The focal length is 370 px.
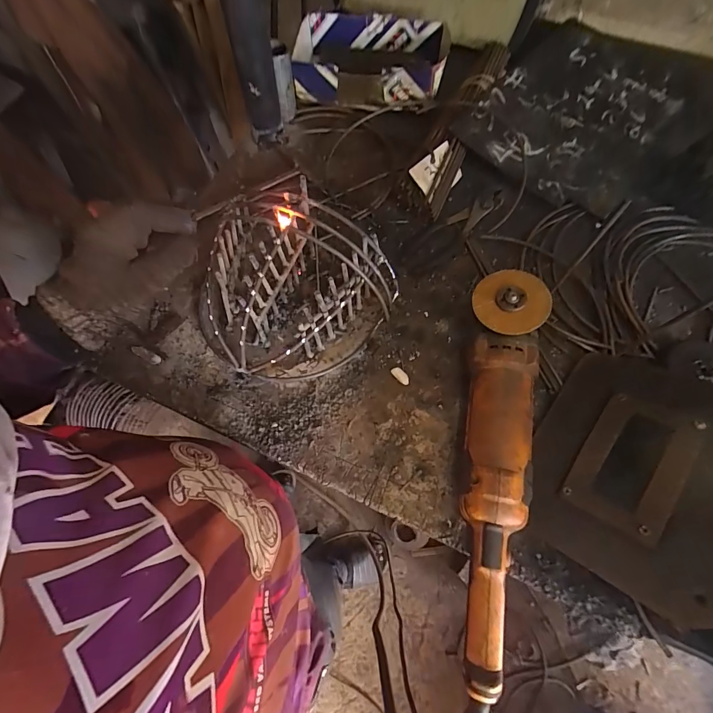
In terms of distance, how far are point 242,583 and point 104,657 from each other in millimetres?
102

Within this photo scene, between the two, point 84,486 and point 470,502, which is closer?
point 84,486

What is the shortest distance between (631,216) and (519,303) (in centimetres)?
29.4

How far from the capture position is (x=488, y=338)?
385 millimetres

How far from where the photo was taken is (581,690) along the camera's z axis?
3.326 feet

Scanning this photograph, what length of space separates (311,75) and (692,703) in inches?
67.84

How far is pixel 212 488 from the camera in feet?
0.937

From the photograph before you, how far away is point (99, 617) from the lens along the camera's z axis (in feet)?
0.567

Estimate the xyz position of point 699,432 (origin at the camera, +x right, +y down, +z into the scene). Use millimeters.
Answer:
(317, 71, 344)

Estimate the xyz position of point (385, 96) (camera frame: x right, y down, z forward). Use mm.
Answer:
(45, -408, 584)

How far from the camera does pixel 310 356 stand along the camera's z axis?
45.5 cm

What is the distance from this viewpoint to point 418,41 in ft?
1.972

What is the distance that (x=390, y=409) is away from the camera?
432 mm

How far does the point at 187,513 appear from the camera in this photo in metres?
0.256

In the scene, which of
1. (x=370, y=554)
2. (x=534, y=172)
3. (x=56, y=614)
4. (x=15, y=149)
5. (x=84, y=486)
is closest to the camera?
(x=56, y=614)

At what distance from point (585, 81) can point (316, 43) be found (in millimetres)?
445

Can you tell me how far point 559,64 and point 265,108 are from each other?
0.480 metres

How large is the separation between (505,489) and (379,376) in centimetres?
18.4

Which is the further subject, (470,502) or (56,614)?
(470,502)

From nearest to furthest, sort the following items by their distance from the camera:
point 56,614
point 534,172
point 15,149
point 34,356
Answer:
1. point 56,614
2. point 34,356
3. point 534,172
4. point 15,149

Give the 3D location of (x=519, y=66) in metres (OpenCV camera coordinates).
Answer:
(0.258, -0.460, 0.591)

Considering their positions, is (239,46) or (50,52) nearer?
(239,46)

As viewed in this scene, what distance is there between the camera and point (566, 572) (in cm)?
35.5
